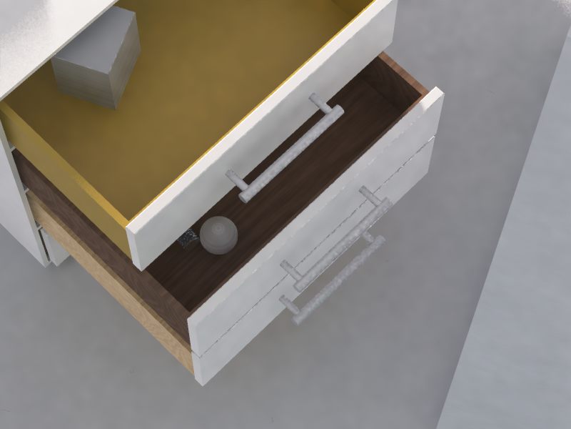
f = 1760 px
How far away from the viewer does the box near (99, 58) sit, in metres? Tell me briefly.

Estimated at 1.71 m.

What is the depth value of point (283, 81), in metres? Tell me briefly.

Depth: 1.79 m.

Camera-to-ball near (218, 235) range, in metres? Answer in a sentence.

I'd say 1.81 m.

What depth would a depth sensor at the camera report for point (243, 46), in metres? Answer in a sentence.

It's roughly 1.81 m from the lens.

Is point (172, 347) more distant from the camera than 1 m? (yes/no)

Yes

